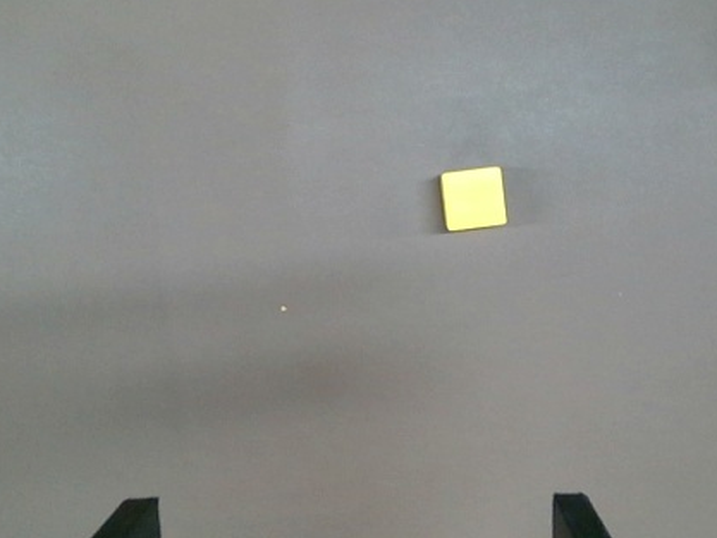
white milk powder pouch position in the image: Not visible
